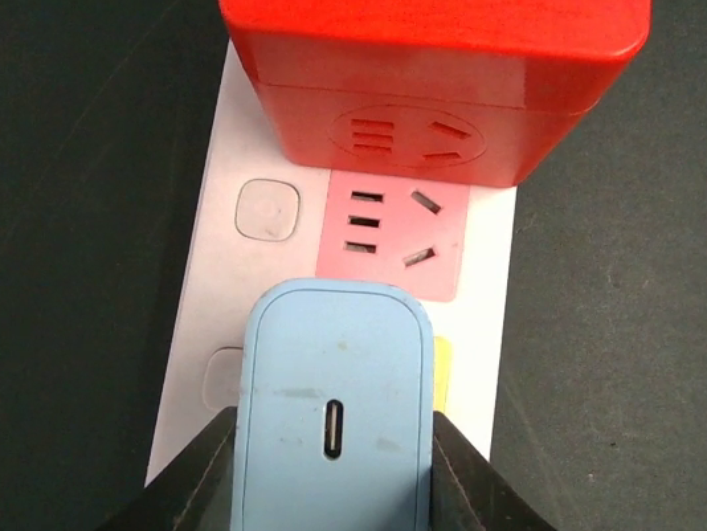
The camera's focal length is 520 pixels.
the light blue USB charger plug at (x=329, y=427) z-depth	0.080 meters
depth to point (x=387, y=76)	0.079 meters
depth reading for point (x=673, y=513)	0.144 meters
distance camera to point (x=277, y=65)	0.079 meters
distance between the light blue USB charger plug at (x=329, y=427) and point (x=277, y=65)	0.056 meters
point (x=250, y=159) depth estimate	0.128 meters
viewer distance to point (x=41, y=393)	0.148 meters
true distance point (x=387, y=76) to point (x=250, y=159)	0.058 meters
